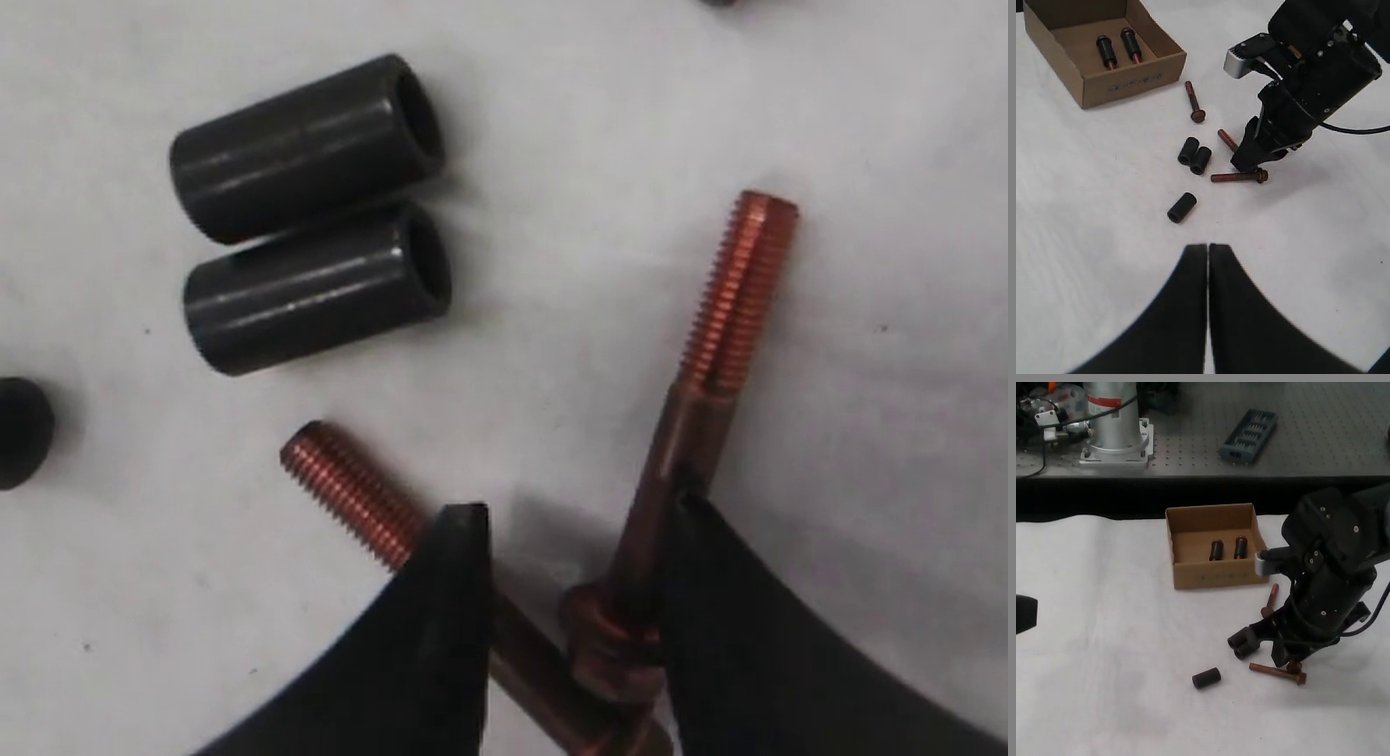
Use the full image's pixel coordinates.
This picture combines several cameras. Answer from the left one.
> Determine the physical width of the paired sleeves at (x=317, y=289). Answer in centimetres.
~1.7 centimetres
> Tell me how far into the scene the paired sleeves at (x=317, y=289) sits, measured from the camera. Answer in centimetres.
~11.8 centimetres
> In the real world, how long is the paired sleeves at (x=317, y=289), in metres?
~0.037 metres
